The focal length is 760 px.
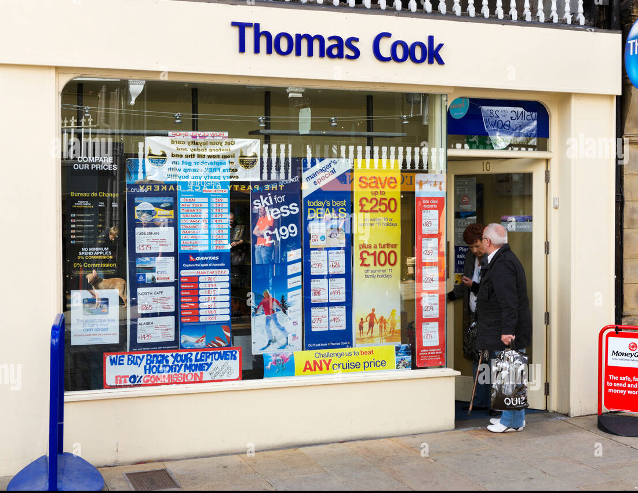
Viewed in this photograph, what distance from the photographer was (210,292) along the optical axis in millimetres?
6814

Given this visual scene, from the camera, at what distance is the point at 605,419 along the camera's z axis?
721cm

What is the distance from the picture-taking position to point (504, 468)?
6.17 meters

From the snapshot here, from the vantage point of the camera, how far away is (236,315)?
6904 mm

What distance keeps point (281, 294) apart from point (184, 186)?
133cm

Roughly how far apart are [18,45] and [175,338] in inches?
107

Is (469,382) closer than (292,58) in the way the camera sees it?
No

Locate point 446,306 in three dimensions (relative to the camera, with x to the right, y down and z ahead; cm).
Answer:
(129, 61, 766)

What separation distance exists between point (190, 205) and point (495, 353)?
10.5 ft

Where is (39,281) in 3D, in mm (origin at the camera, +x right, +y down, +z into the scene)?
(-2239, 279, 6140)

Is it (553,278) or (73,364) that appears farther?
(553,278)

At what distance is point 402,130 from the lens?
24.0ft

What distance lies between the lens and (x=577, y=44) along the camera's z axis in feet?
25.0

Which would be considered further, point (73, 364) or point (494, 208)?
point (494, 208)

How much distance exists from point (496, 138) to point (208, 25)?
3.17m

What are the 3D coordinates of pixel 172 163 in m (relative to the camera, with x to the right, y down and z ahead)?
(-1.29, -0.73, 6.69)

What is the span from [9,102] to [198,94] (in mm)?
1537

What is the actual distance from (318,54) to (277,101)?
560 mm

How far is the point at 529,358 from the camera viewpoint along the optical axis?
8.12 meters

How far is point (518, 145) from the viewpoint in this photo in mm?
7889

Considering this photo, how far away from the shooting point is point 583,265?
25.5ft
